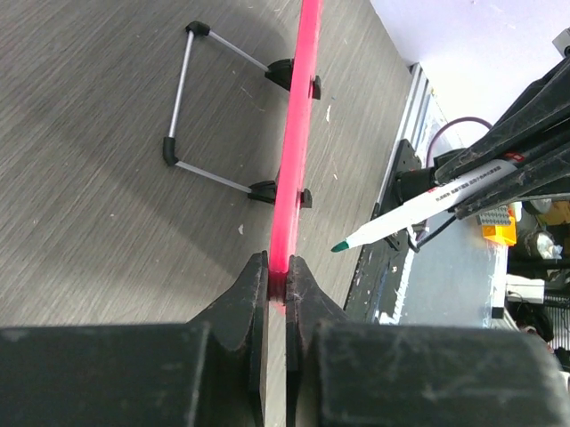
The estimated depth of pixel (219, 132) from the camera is fifteen inches.
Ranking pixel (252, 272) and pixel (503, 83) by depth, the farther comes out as pixel (503, 83).
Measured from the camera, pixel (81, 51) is twelve inches away.
